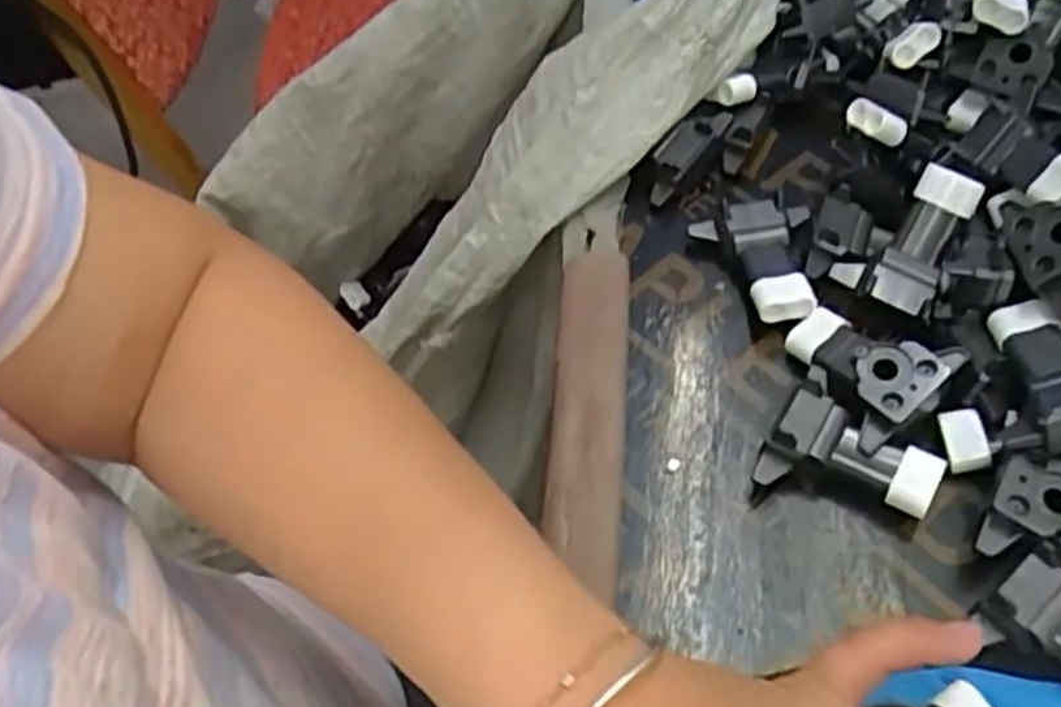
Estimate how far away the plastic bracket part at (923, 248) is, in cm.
39.6
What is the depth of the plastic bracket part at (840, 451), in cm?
36.8
